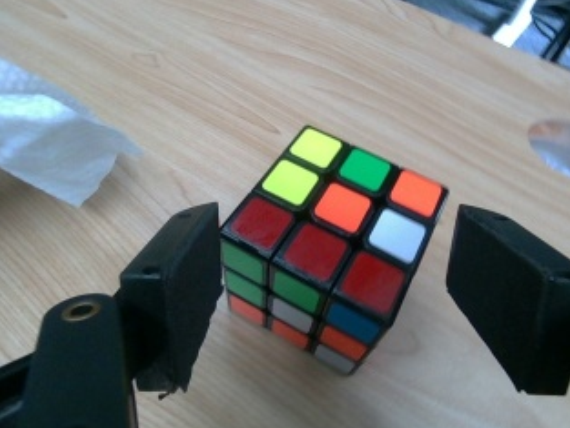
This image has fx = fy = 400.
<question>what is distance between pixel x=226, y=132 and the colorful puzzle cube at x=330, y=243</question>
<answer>My estimate is 13.5cm.</answer>
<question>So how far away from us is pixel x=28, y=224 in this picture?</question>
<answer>Close to 17.5cm.</answer>
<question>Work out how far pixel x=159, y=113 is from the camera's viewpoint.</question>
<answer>I'd say 22.0cm.</answer>
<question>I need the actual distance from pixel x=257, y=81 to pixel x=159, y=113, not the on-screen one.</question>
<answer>Estimated: 6.3cm.</answer>
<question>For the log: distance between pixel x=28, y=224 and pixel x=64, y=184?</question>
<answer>That's roughly 3.9cm.</answer>
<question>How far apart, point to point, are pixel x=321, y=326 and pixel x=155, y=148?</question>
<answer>Straight line: 13.6cm.</answer>
